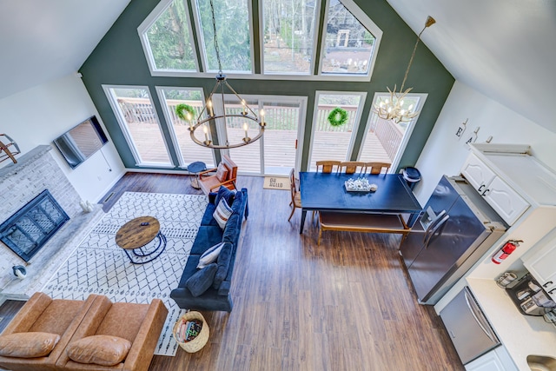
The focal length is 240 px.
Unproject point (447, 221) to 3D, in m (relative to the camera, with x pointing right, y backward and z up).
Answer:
(2.25, -3.12, -0.48)

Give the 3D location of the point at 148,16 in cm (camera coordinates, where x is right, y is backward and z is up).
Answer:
(-233, -425, 304)

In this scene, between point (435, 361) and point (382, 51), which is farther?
point (382, 51)

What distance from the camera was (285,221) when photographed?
5059 millimetres

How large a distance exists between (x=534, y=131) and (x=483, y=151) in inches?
27.8

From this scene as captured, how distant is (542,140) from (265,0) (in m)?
4.50

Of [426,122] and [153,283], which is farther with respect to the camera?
[426,122]

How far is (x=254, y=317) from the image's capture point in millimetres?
3551

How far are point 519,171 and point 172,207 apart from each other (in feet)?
19.1

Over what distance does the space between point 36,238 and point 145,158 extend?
2.87 meters

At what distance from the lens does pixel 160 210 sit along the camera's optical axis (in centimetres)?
524

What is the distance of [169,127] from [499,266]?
635 centimetres

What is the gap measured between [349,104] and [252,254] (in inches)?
145

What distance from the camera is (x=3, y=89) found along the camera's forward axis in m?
3.46

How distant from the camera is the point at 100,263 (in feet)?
13.8

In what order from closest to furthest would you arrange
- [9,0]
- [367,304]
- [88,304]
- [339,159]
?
[9,0]
[88,304]
[367,304]
[339,159]

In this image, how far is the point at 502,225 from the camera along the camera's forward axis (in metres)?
2.58

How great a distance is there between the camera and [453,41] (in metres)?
3.09

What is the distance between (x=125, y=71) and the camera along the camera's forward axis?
4.82 m

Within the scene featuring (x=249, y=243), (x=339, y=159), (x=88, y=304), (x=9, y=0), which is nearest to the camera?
(x=9, y=0)

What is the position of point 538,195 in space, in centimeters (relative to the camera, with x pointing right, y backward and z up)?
(258, -233, -9)

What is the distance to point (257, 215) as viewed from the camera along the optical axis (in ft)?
17.1

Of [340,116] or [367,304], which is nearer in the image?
[367,304]
